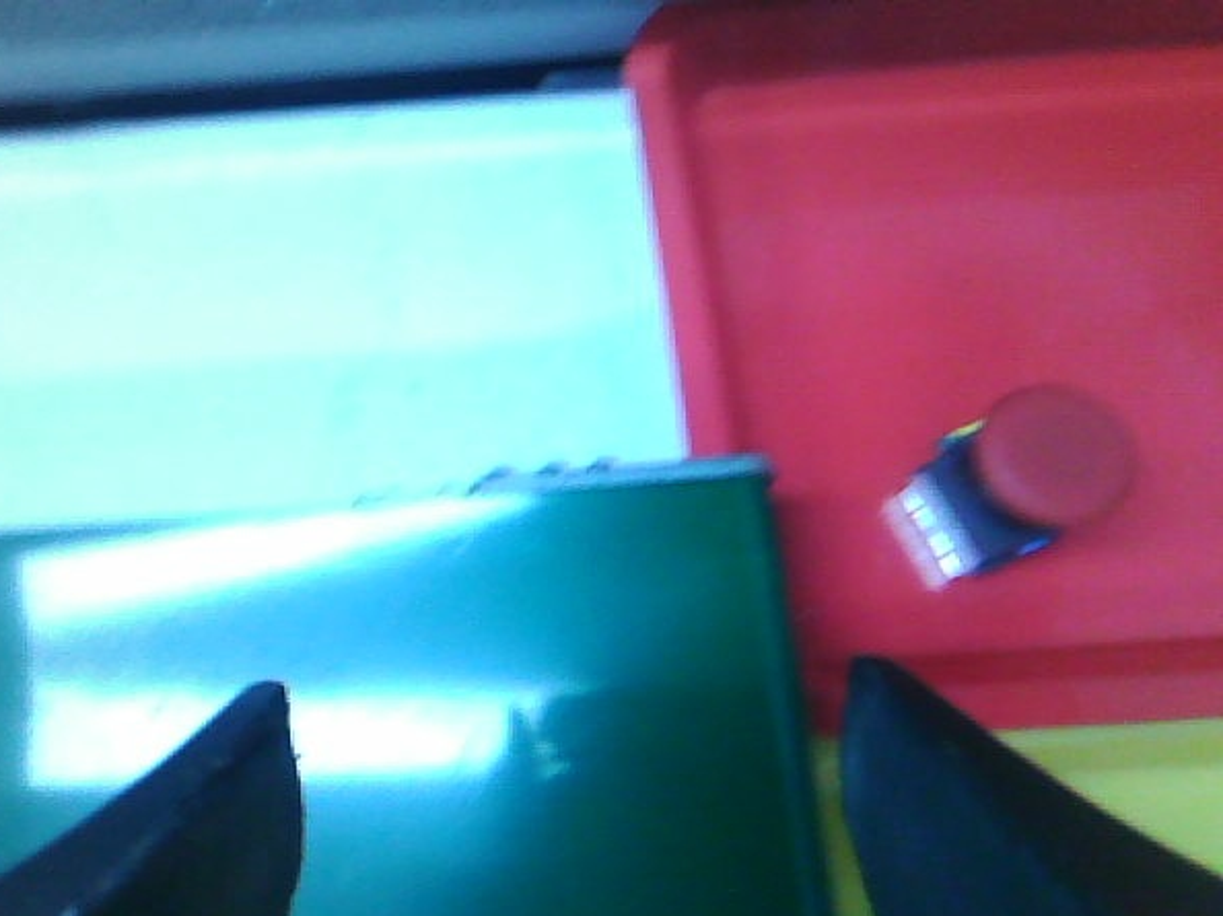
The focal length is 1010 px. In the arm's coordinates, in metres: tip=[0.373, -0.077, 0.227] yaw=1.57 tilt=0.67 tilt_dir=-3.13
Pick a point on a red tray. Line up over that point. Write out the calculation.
Red tray: pixel (931, 206)
Going straight down, the gripper lands at: (586, 773)
Gap right in the picture ~ 0.127 m
Gap up in the picture ~ 0.192 m
Picture right, in the arm's axes = (cos(yaw), sin(yaw)) = (cos(1.57), sin(1.57)) = (0.001, 1.000)
Picture up, in the arm's axes = (-sin(yaw), cos(yaw)) = (-1.000, 0.001)
Move = gap right * picture right + gap up * picture up = 0.127 * (0.001, 1.000) + 0.192 * (-1.000, 0.001) = (-0.192, 0.127) m
New position = tip + move = (0.373, -0.077) + (-0.192, 0.127) = (0.181, 0.050) m
Distance to move = sqrt((-0.192)**2 + 0.127**2) = 0.230 m
Lined up before moving (within 0.02 m)? 0.230 >= 0.02, so no
